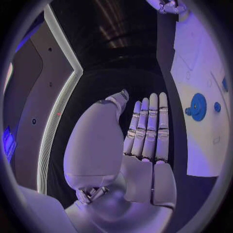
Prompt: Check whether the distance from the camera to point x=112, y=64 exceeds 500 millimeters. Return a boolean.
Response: true

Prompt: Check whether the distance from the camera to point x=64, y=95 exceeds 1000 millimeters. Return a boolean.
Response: true

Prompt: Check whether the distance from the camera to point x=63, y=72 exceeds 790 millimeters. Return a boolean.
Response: true

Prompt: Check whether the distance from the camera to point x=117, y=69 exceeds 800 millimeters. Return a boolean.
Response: true

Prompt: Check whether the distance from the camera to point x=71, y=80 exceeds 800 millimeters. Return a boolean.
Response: true

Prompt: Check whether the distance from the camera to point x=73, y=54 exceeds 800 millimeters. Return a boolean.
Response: true

